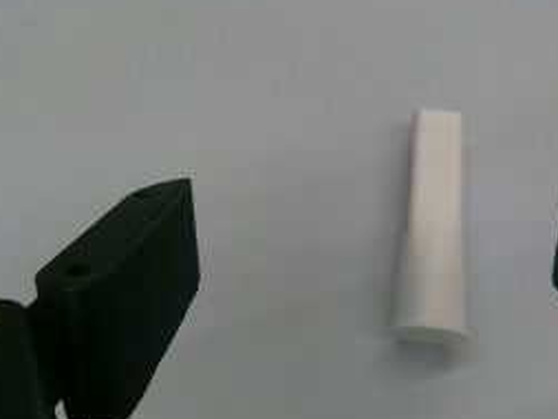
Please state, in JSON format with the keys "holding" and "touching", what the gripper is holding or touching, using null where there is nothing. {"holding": null, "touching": null}
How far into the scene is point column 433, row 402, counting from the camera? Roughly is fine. About 6 in.
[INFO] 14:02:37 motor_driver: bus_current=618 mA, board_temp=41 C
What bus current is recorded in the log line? 618 mA
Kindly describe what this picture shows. The picture shows an elongated off-white piece with a wider, rounded end on a plain pale grey surface, with dark gripper parts at the edges of the view.
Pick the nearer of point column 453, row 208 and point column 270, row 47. Point column 453, row 208.
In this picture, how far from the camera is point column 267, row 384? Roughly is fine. About 7 in.
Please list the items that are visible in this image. The visible items are an elongated off-white object, dark gripper fingers, and a plain pale surface.
